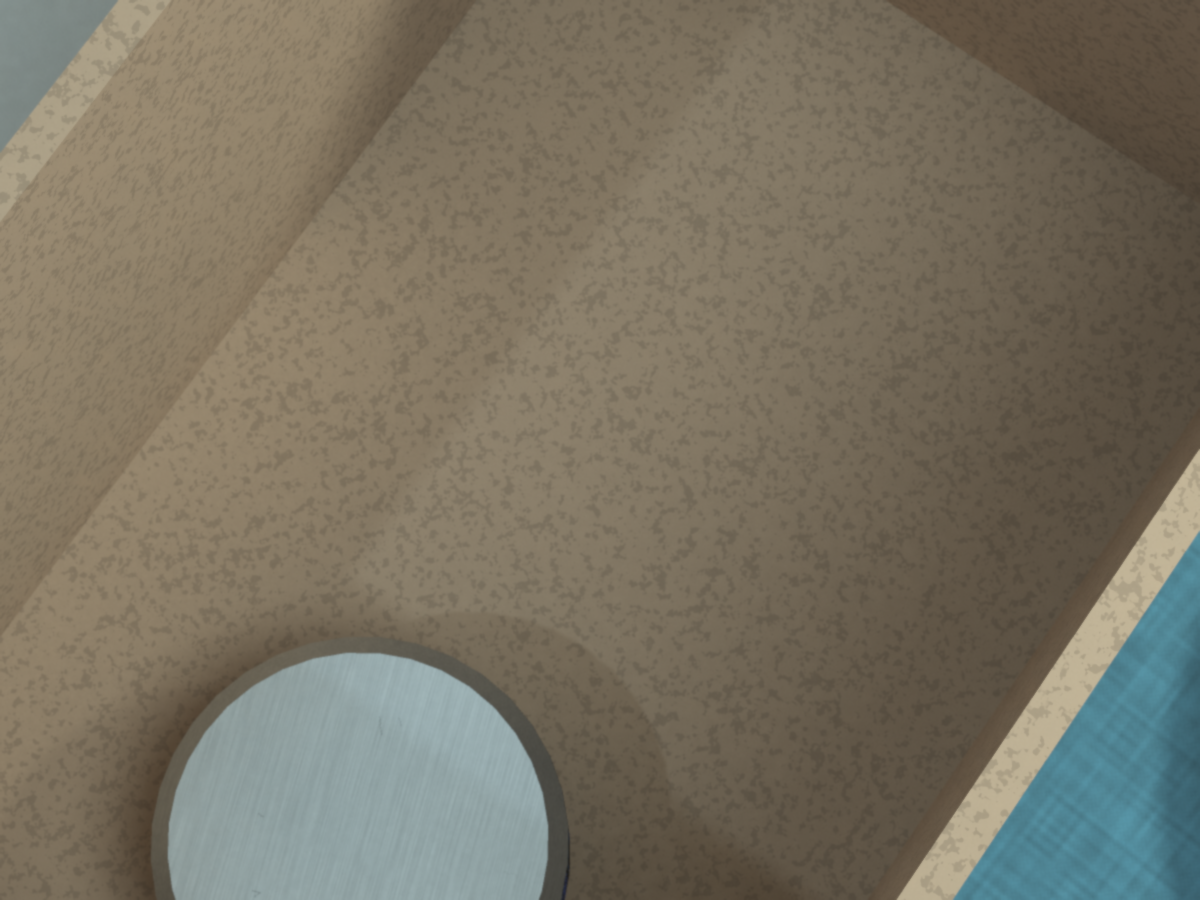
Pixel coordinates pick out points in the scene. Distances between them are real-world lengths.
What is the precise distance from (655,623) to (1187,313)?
137mm

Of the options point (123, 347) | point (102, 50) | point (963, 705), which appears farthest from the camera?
point (963, 705)

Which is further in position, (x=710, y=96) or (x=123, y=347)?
(x=710, y=96)

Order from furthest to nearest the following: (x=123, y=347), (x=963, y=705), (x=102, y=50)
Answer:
(x=963, y=705)
(x=123, y=347)
(x=102, y=50)

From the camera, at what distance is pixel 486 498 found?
0.681 meters

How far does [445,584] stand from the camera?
0.677m

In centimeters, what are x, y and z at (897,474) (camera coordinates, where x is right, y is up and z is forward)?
(6.5, -0.5, 68.2)

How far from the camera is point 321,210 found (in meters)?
0.696

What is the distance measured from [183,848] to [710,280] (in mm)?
172

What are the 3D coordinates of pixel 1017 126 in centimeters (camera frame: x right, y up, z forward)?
(9.4, 7.3, 70.0)

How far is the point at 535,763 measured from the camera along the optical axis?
63.4 centimetres

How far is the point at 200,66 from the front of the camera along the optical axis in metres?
0.564

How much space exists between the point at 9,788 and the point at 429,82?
0.182m

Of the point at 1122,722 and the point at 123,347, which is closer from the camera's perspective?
the point at 123,347

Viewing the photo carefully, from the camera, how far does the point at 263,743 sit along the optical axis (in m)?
0.634

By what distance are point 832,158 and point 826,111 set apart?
0.036 feet

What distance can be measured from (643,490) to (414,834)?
98 millimetres

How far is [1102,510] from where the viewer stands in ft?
2.232

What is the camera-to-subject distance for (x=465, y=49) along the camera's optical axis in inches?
27.72

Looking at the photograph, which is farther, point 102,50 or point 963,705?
point 963,705

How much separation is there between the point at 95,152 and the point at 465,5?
0.175 m

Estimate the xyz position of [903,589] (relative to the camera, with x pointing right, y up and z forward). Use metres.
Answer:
(0.066, -0.030, 0.677)

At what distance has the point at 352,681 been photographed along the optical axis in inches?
25.09
